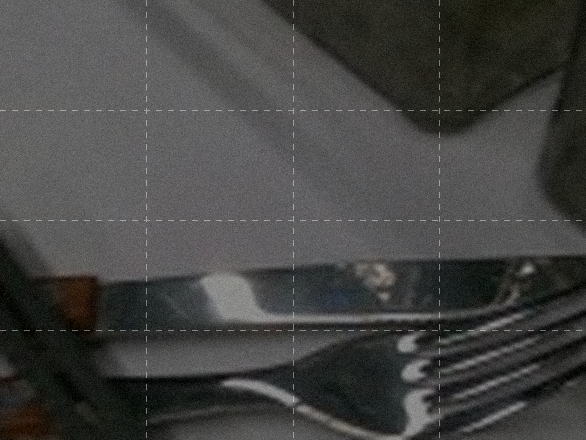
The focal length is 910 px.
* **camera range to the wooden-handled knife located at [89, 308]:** 176 mm
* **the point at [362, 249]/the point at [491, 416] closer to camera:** The point at [491, 416]
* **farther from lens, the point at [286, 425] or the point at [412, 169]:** The point at [412, 169]
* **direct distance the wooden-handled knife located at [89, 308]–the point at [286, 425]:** 45 mm
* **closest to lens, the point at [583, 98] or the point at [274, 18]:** The point at [583, 98]
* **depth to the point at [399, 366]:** 169 mm
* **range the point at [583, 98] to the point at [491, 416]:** 63 mm
